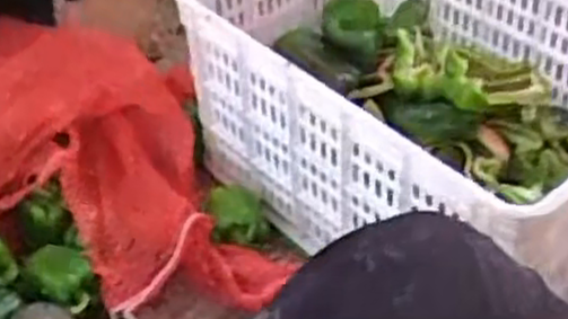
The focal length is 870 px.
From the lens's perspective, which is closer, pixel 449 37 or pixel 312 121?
pixel 312 121

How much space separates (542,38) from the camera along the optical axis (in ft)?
3.38

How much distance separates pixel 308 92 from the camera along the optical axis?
0.88 m

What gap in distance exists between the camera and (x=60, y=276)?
0.96 meters

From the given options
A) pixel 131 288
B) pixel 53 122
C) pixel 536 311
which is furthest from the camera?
pixel 53 122

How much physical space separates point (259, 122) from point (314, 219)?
13.0cm

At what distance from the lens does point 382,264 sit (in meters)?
0.60

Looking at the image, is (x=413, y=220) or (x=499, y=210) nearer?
(x=413, y=220)

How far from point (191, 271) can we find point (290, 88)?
0.839 feet

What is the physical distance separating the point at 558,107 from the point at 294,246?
0.36m

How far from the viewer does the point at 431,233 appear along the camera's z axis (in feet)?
2.02

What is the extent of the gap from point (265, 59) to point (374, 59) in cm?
24.4

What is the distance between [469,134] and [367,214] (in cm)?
18.3

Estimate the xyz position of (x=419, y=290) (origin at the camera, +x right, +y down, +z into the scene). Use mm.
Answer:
(90, 87, 584)

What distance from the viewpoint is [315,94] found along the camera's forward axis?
0.87m

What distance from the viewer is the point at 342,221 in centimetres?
97.3

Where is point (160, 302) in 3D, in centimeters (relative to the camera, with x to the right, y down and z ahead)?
(-14.0, 16.3, 99.7)

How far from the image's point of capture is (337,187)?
0.94m

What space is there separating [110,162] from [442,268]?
602mm

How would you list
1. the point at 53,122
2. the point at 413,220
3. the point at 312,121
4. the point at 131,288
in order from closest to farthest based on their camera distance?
the point at 413,220, the point at 312,121, the point at 131,288, the point at 53,122

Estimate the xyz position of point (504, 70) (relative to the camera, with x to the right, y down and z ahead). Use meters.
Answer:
(0.262, -0.106, 1.037)

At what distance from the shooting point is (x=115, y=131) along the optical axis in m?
1.11

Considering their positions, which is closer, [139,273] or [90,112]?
[139,273]
